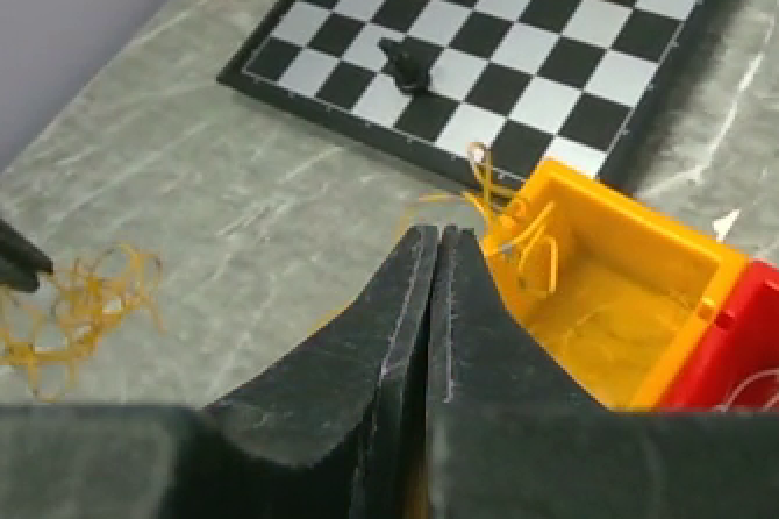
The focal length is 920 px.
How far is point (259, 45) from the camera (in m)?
0.685
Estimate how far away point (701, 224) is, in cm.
52.8
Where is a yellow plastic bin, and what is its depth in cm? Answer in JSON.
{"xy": [619, 287], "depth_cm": 51.6}
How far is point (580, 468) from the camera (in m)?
0.032
